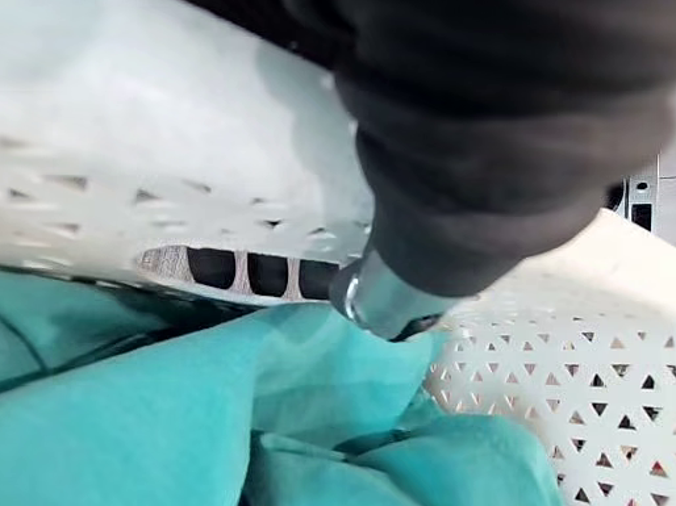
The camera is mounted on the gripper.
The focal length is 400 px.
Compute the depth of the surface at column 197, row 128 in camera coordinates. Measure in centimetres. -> The surface at column 197, row 128 sits about 6.1 centimetres away.
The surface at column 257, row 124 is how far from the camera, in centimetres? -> Maybe 6.4 centimetres.
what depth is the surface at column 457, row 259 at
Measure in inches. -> 2.8 inches from the camera.
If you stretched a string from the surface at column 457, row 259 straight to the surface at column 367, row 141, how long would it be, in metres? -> Roughly 0.026 metres in a straight line.
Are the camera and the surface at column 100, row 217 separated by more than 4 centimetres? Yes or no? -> Yes
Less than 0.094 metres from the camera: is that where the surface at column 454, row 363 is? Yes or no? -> No
